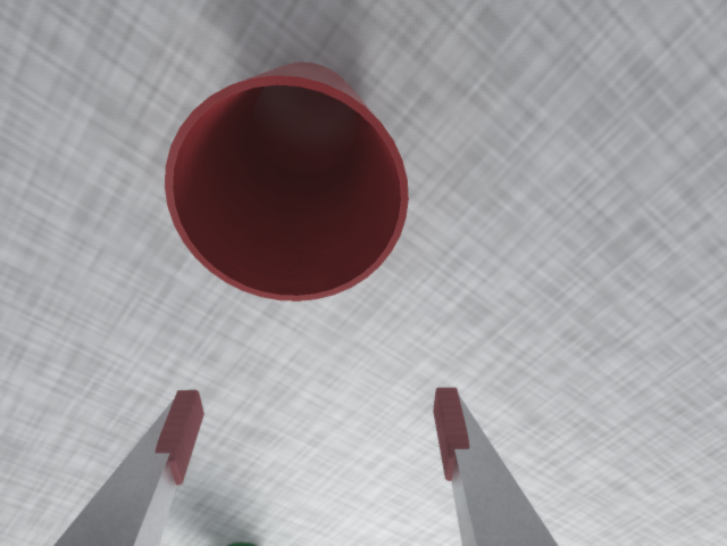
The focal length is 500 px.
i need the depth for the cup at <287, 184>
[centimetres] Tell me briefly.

Estimated at 28.0 centimeters.

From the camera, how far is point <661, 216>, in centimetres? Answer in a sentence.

I'd say 32.5 centimeters.

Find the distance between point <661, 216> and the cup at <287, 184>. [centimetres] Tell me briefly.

Around 24.3 centimeters.

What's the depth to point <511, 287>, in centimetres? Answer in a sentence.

It's about 35.0 centimeters away.

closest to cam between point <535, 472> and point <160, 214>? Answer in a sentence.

Point <160, 214> is closer.

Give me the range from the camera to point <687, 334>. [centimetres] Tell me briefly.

About 38.1 centimeters from the camera.

